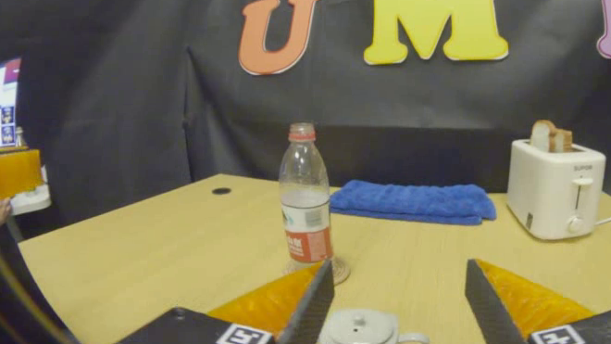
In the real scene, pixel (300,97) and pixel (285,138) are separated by 14 centimeters, point to point.
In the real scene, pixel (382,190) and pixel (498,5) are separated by 57 centimeters, point to point.
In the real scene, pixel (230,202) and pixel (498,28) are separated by 79 centimeters, point to point.
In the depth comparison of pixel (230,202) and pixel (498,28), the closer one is pixel (498,28).
